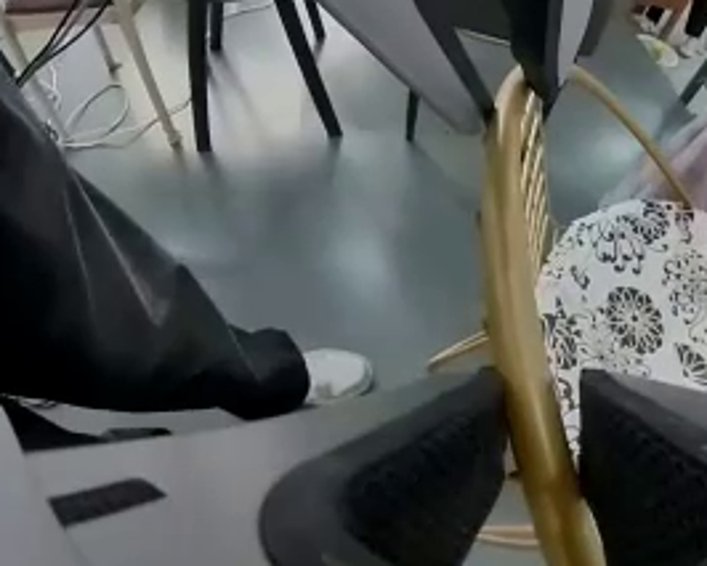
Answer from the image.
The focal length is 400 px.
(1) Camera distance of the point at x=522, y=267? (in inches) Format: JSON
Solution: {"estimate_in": 4.6}
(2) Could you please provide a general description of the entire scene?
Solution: The view looks down over a smooth grey floor in an indoor space, with a gripper's dark jaws positioned around the golden frame of a chair. A person wearing dark trousers stands nearby, and further furniture legs and loose cables are visible in the background.
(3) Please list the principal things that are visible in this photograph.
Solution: The photograph shows a gripper, a gold-framed chair with a patterned seat, a person's leg and shoe, other furniture legs, cables and a grey floor.
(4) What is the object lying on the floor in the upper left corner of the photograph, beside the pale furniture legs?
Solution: A loose white cable
